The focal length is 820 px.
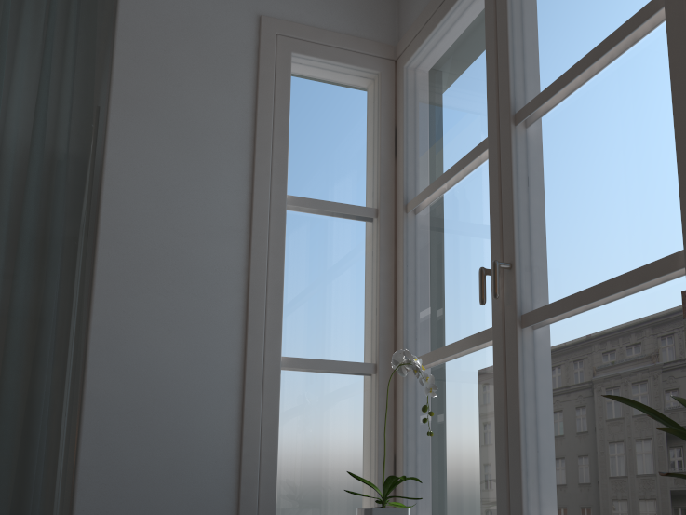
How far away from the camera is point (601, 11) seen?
25.4 m

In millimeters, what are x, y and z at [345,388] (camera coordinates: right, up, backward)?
(103, -4885, -30375)

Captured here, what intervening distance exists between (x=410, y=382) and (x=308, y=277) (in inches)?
445

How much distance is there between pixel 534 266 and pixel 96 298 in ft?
112

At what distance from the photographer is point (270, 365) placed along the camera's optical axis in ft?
8.21

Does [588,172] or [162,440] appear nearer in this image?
[162,440]

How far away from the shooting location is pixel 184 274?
8.21 feet

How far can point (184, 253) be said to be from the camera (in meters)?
2.52

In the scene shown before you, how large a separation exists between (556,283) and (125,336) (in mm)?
25759

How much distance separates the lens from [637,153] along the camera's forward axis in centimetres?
2584

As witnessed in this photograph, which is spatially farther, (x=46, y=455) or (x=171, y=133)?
(x=171, y=133)

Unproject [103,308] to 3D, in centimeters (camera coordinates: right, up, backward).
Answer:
(-69, -15, -239)

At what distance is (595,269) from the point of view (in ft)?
87.0

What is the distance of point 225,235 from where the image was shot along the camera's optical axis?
102 inches

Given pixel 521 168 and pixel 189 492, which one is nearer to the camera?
pixel 189 492

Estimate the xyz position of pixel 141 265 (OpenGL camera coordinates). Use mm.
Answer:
(-592, -27, -2467)

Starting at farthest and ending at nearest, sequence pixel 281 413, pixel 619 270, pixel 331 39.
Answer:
pixel 281 413, pixel 619 270, pixel 331 39

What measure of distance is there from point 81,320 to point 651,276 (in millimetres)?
1567

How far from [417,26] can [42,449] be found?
1.76m

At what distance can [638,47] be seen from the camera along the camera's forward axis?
82.9 feet

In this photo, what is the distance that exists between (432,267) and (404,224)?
33.6m

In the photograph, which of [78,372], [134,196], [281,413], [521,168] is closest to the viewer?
[78,372]

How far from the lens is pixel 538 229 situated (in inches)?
1387
